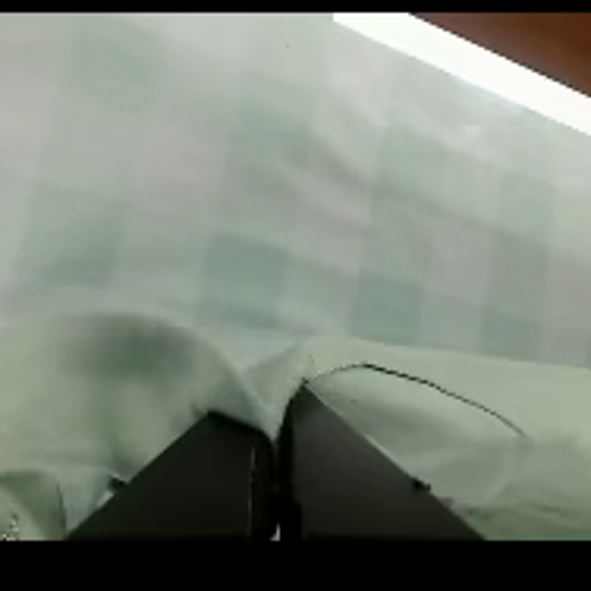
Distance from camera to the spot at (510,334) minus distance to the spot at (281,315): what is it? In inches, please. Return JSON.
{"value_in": 2.2}
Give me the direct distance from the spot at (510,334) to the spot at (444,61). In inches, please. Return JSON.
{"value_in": 5.9}
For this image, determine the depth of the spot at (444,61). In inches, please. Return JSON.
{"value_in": 15.7}
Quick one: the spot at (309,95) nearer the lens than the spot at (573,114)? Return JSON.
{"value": true}
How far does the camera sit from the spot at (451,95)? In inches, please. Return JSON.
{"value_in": 15.7}
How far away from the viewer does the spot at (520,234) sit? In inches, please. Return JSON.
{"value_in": 16.2}
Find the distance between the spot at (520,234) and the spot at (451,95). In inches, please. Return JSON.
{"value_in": 3.3}
